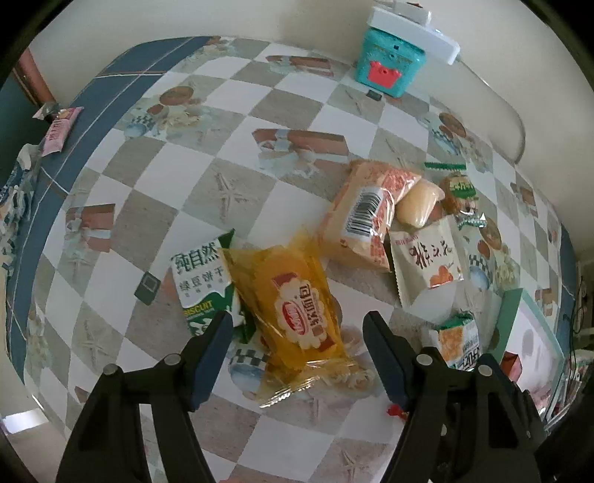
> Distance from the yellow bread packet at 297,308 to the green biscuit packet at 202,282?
6.6 centimeters or so.
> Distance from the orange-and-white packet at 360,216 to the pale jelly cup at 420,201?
6.8 centimeters or so.
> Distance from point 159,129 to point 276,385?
27.3 centimeters or so.
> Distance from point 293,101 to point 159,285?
23.3 centimeters or so.
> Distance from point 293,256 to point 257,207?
6.7 centimeters or so.
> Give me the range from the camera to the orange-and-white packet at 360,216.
Maybe 14.3 centimeters.
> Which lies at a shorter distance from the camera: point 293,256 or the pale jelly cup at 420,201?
I'd say point 293,256.
